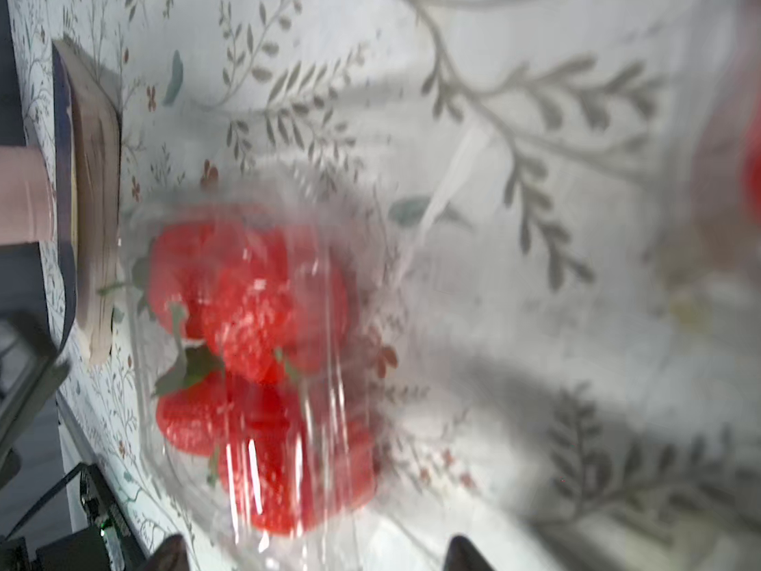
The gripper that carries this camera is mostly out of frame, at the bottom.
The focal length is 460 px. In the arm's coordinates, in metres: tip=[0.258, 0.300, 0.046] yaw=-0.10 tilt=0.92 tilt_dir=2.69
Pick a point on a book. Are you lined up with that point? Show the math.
Book: pixel (93, 202)
Where the gripper would land, going straight down: (437, 494)
Offset right in the image: about -0.246 m
Offset up in the image: about 0.069 m
Image right, in the arm's axes = (cos(yaw), sin(yaw)) = (cos(-0.10), sin(-0.10)) = (0.995, -0.100)
Image up, in the arm's axes = (-sin(yaw), cos(yaw)) = (0.100, 0.995)
Move = offset right * image right + offset up * image up = -0.246 * (0.995, -0.100) + 0.069 * (0.100, 0.995) = (-0.238, 0.093) m
Target = tip + move = (0.258, 0.300) + (-0.238, 0.093) = (0.020, 0.393) m
Distance to move = sqrt((-0.238)^2 + 0.093^2) = 0.256 m
Lined up (within 0.02 m)? 0.256 >= 0.02, so no
